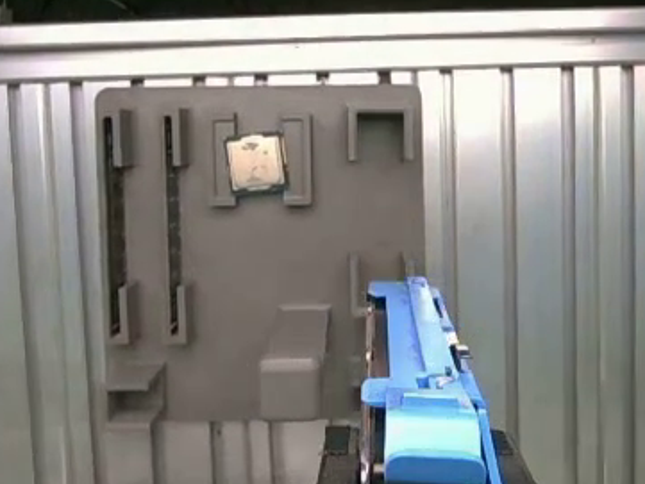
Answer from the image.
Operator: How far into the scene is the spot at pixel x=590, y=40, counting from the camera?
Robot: 44.2 cm
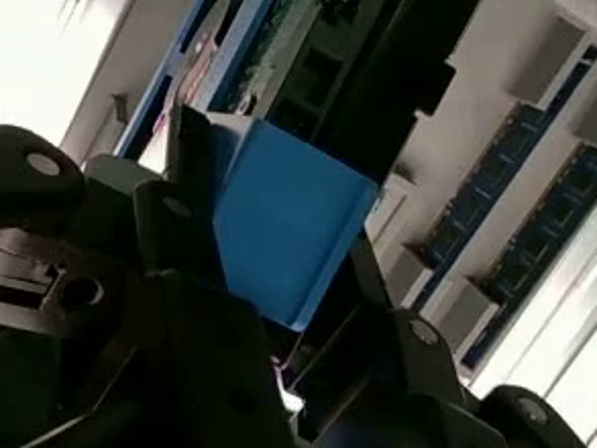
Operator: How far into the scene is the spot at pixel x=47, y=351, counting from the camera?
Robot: 10.4 cm
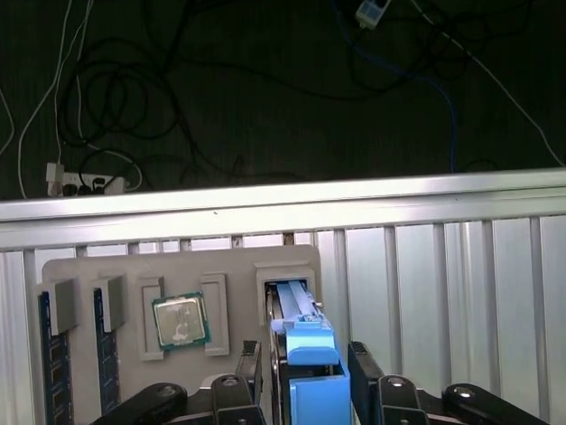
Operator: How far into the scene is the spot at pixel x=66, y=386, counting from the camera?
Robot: 25.6 cm
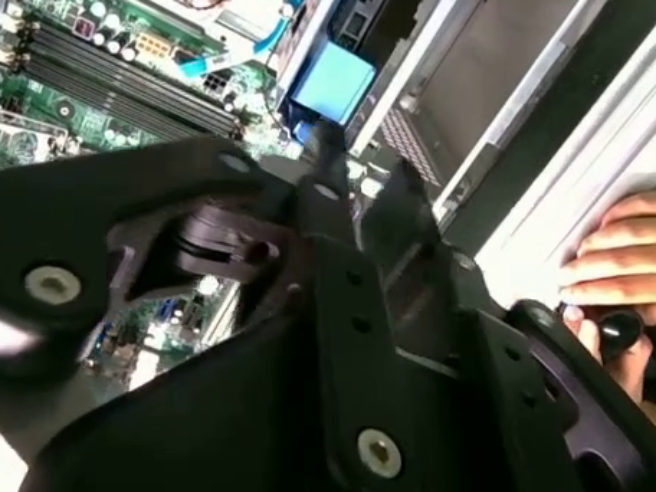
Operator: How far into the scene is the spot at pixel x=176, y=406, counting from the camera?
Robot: 6.8 cm
